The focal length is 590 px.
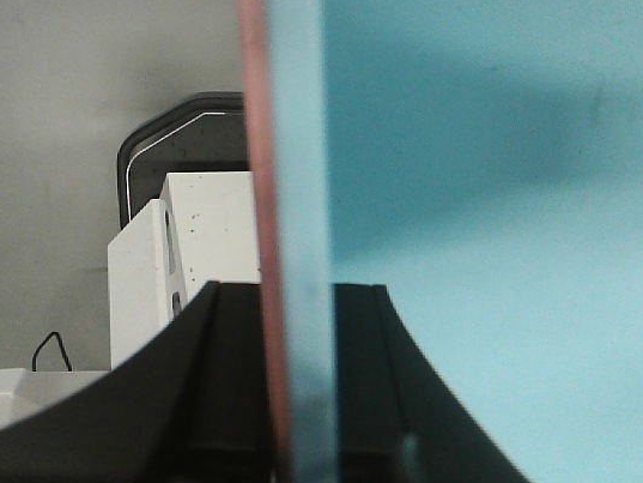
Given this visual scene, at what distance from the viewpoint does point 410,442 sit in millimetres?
73

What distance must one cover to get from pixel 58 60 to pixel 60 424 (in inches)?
37.15

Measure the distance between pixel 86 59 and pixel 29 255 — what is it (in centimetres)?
34.8

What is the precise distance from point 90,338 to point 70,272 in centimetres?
16.7

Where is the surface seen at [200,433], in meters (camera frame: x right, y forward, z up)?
(-0.016, 0.077, -0.024)

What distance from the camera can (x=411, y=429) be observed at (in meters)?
0.075

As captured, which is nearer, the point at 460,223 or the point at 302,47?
the point at 302,47

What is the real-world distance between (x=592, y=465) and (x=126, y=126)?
880 millimetres

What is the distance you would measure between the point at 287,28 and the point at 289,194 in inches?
0.85

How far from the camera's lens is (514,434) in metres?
0.204

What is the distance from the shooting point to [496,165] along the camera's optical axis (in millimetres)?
179

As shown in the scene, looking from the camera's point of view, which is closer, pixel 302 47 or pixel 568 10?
pixel 302 47

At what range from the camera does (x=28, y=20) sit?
2.875ft

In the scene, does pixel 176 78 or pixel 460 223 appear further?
pixel 176 78

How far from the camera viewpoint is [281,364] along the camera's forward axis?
0.264ft

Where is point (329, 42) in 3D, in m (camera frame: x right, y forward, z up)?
(0.002, 0.159, 0.055)

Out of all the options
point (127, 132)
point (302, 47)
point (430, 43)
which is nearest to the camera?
point (302, 47)

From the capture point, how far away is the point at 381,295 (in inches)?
4.28

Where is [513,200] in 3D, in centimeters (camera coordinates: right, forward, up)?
(5.8, 18.3, 1.3)

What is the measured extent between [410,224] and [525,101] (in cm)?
4.9

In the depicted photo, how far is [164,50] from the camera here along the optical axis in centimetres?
93.9

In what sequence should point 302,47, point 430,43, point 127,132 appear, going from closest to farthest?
point 302,47
point 430,43
point 127,132

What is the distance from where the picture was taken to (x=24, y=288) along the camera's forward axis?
100.4 centimetres
